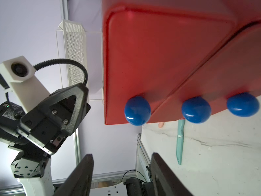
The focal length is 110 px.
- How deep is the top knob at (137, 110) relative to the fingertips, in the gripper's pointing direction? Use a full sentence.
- The along-axis distance from the fingertips to the top knob at (137, 110) works out to 0.03 m.
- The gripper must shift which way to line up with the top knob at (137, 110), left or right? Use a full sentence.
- Measured against the claw, the top knob at (137, 110) lies right.
